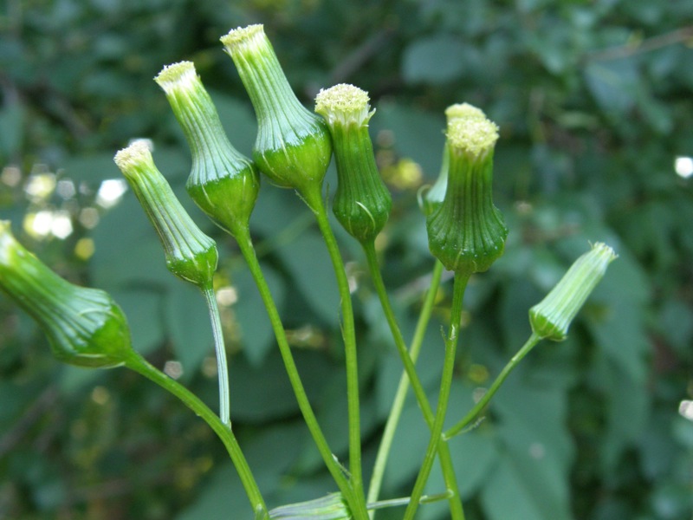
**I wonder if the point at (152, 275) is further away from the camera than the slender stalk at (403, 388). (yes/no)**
yes

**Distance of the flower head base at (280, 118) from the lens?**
0.09 m

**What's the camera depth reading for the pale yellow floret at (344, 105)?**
0.09 m

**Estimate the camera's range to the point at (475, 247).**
0.09 m

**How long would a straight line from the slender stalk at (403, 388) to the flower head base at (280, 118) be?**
0.03 m

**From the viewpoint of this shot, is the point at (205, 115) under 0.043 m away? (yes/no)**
no

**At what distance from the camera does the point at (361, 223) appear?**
0.09 m

